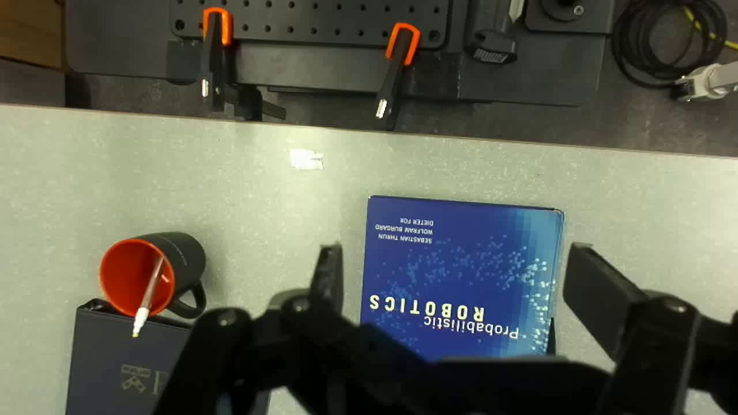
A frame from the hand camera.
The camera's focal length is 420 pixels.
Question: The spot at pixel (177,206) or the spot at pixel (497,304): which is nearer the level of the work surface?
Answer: the spot at pixel (177,206)

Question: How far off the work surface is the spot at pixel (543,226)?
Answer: roughly 3 centimetres

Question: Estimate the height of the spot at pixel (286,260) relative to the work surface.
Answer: roughly 0 centimetres

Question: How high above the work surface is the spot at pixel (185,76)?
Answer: roughly 2 centimetres

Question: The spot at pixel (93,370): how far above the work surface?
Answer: roughly 2 centimetres

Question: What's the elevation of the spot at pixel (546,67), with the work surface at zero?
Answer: roughly 3 centimetres

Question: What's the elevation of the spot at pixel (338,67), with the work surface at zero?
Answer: roughly 2 centimetres

